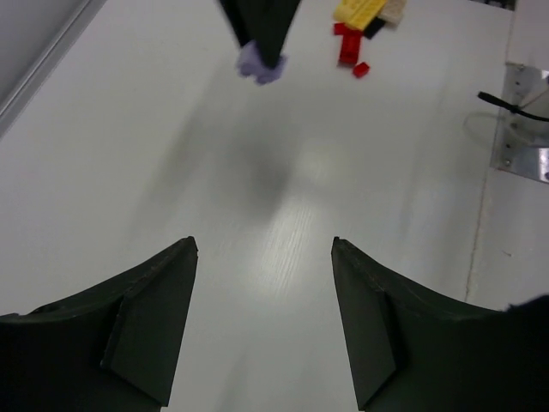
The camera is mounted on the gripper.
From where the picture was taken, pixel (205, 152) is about forty-nine centimetres away.
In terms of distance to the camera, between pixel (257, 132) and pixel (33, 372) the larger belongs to pixel (257, 132).
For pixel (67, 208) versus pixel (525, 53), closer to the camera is pixel (67, 208).
